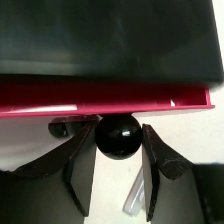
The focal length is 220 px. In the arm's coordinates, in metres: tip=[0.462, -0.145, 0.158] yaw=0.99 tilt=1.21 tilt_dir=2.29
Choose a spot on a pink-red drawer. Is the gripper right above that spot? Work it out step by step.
Pink-red drawer: pixel (82, 101)
Spot straight below the gripper: (119, 128)
Error right in the image ≈ -0.031 m
Error up in the image ≈ 0.014 m
Image right, in the arm's axes = (cos(yaw), sin(yaw)) = (cos(0.99), sin(0.99)) = (0.549, 0.836)
Image up, in the arm's axes = (-sin(yaw), cos(yaw)) = (-0.836, 0.549)
Move = error right * image right + error up * image up = -0.031 * (0.549, 0.836) + 0.014 * (-0.836, 0.549) = (-0.029, -0.018) m
Goal = tip + move = (0.462, -0.145) + (-0.029, -0.018) = (0.433, -0.163) m
Length of the move = sqrt((-0.029)^2 + (-0.018)^2) = 0.034 m
Lined up (within 0.02 m)? 0.034 >= 0.02, so no
